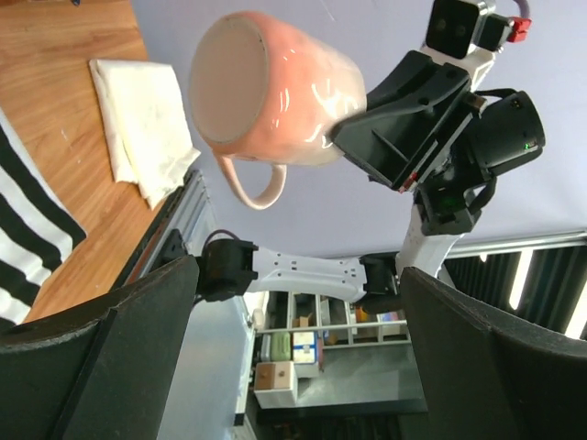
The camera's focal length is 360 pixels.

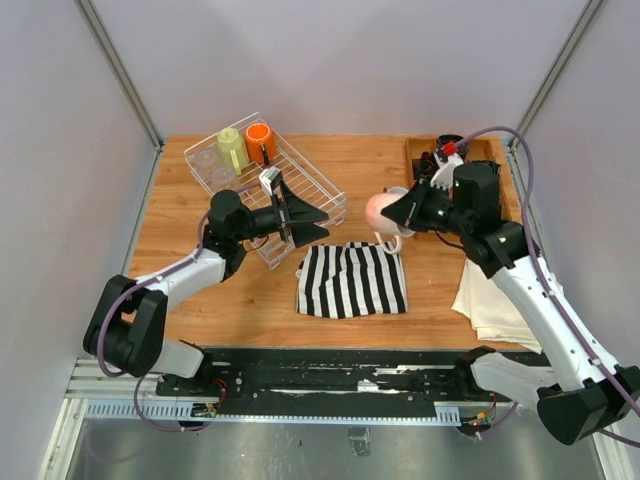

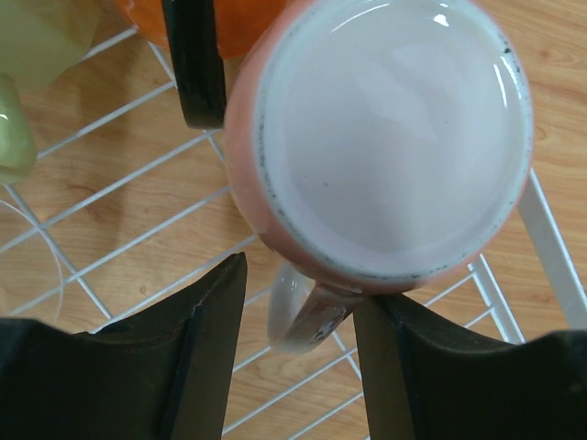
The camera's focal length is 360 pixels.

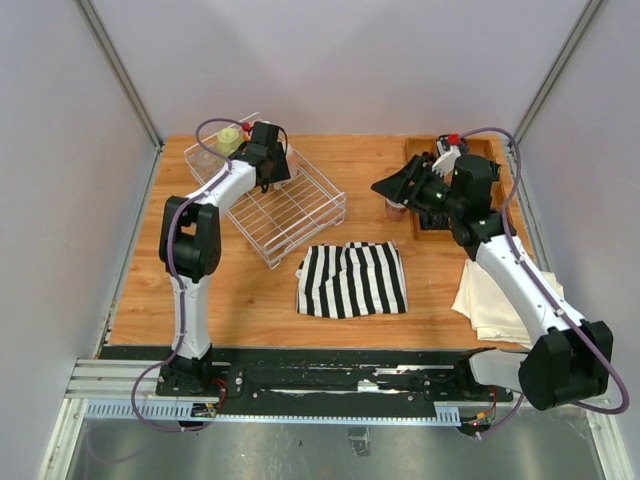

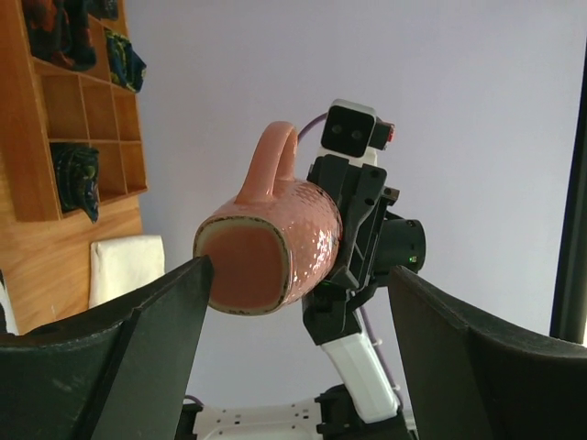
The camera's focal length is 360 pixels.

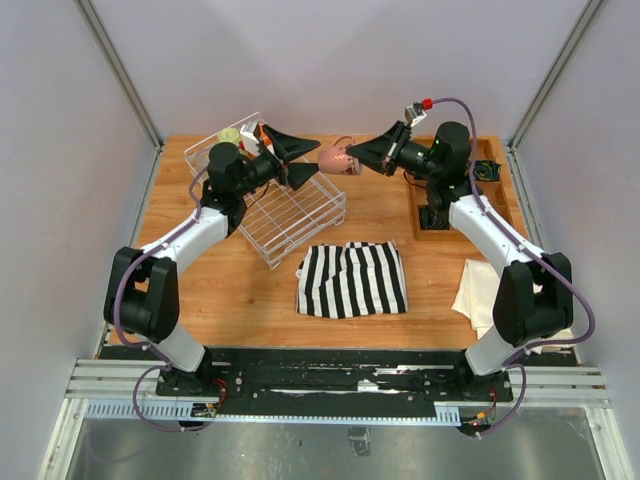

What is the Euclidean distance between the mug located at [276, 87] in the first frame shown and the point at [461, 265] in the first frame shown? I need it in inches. 167.3
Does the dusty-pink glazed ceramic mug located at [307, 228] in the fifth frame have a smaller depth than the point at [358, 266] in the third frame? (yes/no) no
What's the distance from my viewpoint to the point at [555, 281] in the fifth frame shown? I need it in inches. 32.0
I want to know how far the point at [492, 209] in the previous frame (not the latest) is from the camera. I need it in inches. 30.7
